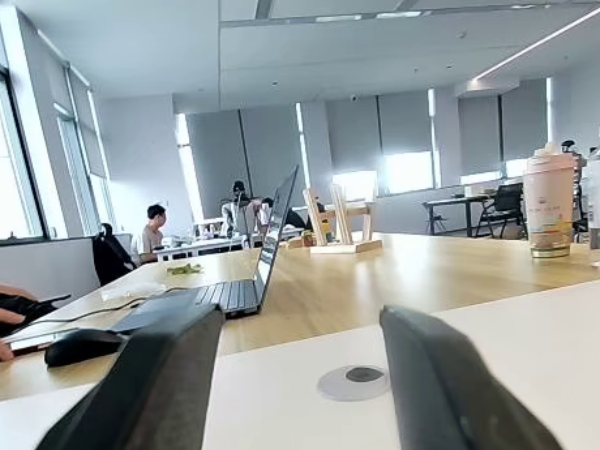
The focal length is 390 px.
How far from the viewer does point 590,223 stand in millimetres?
564

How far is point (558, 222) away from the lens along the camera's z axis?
64.9 centimetres

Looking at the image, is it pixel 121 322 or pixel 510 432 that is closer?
pixel 510 432

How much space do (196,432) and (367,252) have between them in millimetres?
954

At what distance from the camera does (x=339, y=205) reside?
1.15 meters

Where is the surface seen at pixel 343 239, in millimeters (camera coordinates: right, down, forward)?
(126, 44, 1146)

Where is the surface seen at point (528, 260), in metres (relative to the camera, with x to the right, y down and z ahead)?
(0.375, 0.059, 0.657)

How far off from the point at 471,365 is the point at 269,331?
1.411ft

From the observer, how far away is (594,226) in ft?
1.84

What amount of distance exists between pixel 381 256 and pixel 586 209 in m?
0.40

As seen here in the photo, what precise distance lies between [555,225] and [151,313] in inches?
26.07

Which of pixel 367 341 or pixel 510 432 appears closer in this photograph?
pixel 510 432

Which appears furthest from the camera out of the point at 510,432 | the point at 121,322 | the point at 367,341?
the point at 121,322

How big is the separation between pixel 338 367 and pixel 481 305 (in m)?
0.19

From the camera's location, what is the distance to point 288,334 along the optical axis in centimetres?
45.2

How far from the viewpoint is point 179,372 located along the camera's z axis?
69 mm

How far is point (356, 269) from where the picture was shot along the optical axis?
2.636 feet

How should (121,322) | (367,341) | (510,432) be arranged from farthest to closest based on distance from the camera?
(121,322) → (367,341) → (510,432)

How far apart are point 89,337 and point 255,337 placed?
8.10 inches

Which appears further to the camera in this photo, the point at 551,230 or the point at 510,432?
the point at 551,230

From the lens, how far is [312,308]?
55.1 cm

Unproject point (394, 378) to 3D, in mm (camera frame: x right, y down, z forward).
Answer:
(21, 34, 83)

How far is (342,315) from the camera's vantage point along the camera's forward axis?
1.638ft
